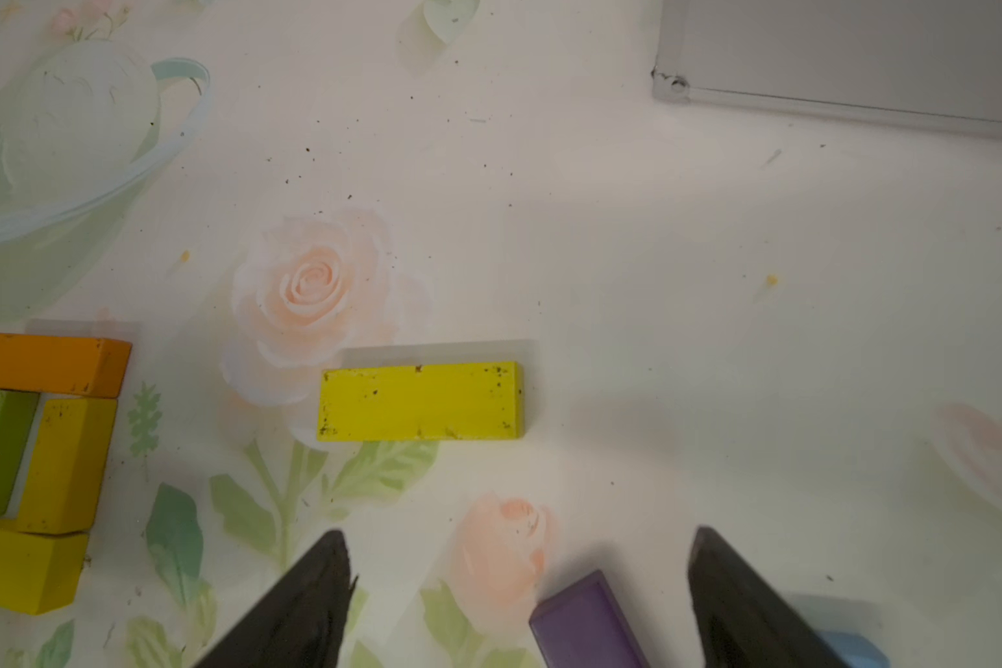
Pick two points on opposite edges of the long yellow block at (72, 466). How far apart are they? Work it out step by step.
Actual size: about 3.5 cm
Edge pixels: (30, 458), (103, 473)
Apparent size = sqrt((103 - 30)^2 + (473 - 458)^2) = 75 px
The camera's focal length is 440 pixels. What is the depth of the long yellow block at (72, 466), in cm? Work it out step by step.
Depth = focal length * actual size / apparent size = 440 * 3.5 / 75 = 20.5 cm
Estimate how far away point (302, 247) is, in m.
0.227
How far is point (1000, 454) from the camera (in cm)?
14.6
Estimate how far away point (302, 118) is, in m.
0.246
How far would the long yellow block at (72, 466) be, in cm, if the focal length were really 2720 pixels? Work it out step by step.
Depth = focal length * actual size / apparent size = 2720 * 3.5 / 75 = 126.9 cm
